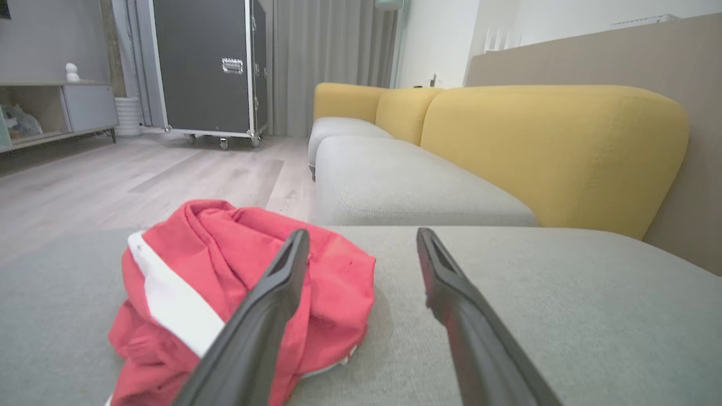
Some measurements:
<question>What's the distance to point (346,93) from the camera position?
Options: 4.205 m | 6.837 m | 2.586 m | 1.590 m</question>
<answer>2.586 m</answer>
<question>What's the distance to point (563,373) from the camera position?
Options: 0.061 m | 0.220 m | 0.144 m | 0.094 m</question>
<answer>0.220 m</answer>
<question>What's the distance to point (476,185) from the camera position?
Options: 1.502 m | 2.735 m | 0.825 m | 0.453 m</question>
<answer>0.825 m</answer>
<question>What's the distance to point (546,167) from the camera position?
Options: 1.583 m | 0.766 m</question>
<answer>0.766 m</answer>
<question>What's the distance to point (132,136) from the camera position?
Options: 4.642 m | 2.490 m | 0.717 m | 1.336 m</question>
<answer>2.490 m</answer>
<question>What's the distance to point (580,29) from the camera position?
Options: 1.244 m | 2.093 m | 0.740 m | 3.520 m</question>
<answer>1.244 m</answer>
